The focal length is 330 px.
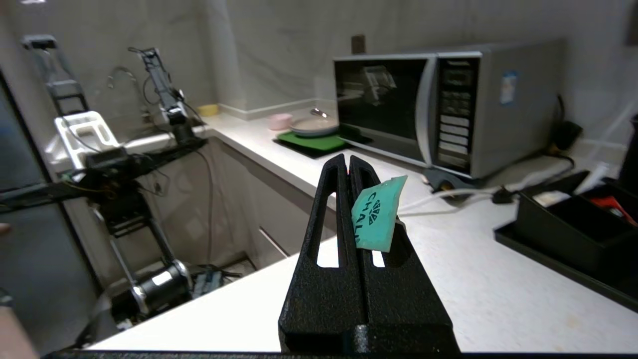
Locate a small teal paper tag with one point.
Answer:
[378,213]

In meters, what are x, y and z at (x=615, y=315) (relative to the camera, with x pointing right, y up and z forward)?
(0.359, -0.157, 0.392)

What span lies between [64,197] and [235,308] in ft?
3.199

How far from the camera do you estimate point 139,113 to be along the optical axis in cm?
182.5

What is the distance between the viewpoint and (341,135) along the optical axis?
1034mm

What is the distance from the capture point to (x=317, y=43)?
5.203 feet

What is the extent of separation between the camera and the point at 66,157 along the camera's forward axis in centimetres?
128.0

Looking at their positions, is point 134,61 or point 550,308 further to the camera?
point 134,61

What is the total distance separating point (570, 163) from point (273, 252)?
1039 millimetres

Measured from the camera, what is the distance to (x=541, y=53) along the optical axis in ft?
2.283

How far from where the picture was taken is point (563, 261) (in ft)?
1.501

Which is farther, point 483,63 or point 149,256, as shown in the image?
point 149,256

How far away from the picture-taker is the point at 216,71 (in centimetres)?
178.0

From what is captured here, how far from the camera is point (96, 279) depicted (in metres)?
1.461

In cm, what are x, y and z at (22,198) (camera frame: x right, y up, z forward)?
(-91.0, -3.6, 98.5)

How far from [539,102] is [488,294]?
21.35 inches

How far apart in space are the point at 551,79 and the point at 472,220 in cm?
43.4

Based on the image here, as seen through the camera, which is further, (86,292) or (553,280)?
(86,292)
